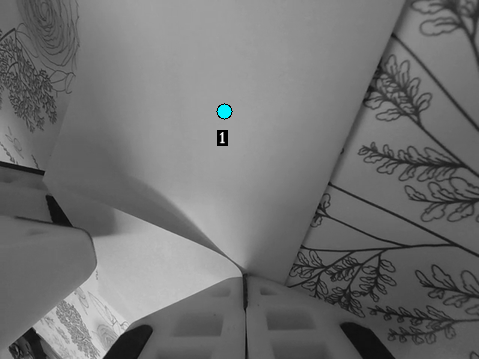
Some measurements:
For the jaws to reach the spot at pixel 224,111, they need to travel 1cm to the left, 6cm up and 1cm forward.
